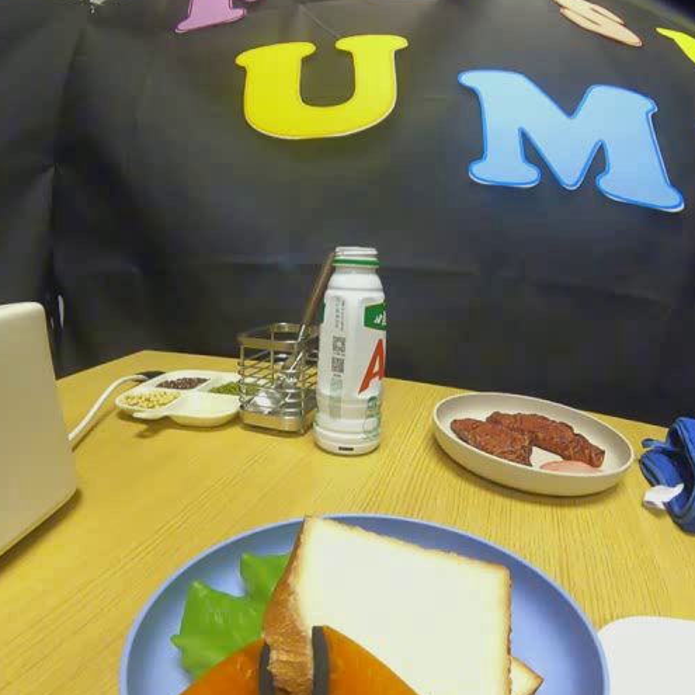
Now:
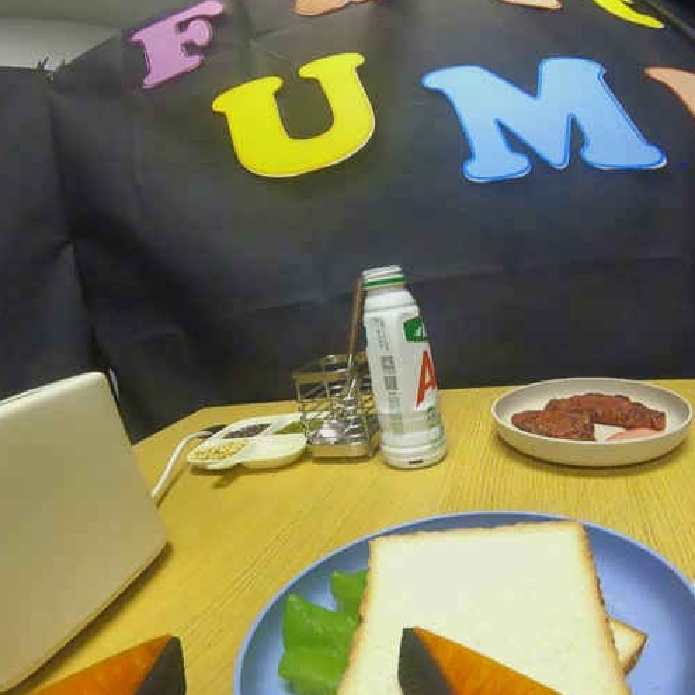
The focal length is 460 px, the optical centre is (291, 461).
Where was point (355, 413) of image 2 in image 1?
[295, 387]
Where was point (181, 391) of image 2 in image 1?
[126, 329]
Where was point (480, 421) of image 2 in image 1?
[419, 420]
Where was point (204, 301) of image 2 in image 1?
[169, 246]
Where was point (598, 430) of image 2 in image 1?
[535, 454]
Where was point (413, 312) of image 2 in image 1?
[378, 298]
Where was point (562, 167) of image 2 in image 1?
[571, 188]
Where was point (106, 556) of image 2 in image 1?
[10, 500]
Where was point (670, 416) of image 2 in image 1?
[610, 455]
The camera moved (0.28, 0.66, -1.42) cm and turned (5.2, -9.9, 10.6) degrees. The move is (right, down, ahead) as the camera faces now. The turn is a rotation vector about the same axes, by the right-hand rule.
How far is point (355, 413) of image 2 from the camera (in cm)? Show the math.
Same point in image 1: (295, 387)
Lens distortion: too large to triangulate
Estimated depth: about 46.8 cm
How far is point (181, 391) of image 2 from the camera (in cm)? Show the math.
Same point in image 1: (126, 329)
Lens distortion: too large to triangulate
Estimated depth: about 96.8 cm
